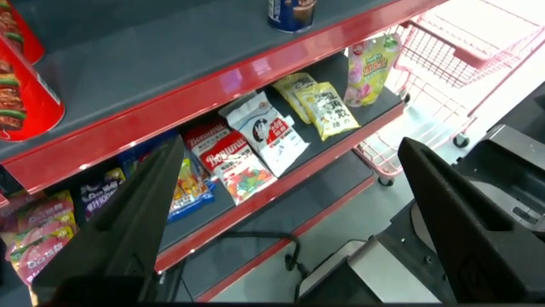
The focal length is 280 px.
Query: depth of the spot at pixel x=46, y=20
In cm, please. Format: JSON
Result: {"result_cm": 38.7}
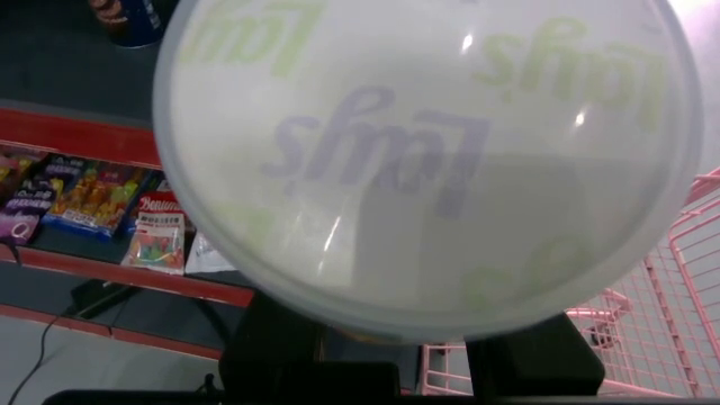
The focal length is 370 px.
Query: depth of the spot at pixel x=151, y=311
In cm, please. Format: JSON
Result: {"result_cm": 107.9}
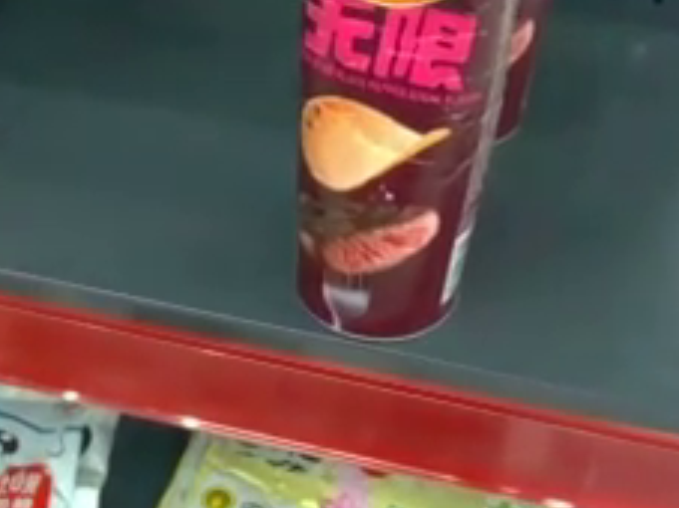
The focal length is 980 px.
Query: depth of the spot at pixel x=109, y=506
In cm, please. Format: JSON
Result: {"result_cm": 78.7}
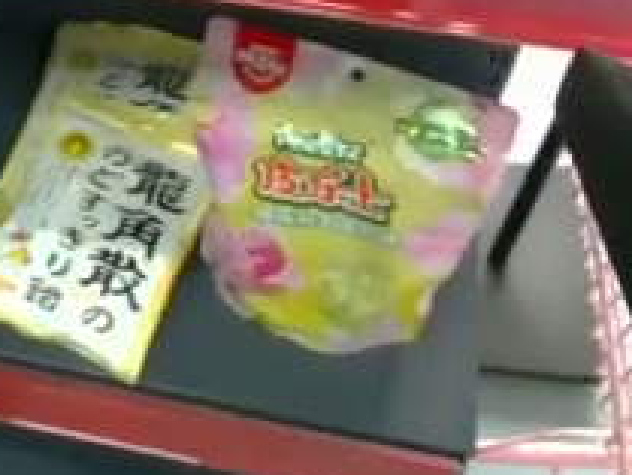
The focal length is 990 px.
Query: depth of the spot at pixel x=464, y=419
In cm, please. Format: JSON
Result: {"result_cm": 65.3}
